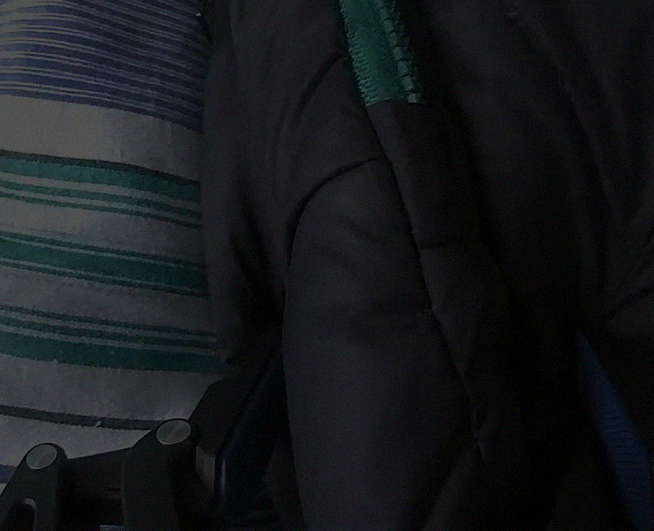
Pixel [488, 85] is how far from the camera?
10.0 cm
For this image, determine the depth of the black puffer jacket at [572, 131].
10.1 cm
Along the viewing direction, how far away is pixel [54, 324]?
9.9 cm
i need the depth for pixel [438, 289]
8.5 cm
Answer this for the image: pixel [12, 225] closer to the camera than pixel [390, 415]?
No
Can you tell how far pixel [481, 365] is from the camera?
8.3 cm
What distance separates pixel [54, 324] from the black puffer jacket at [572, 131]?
12.9 cm
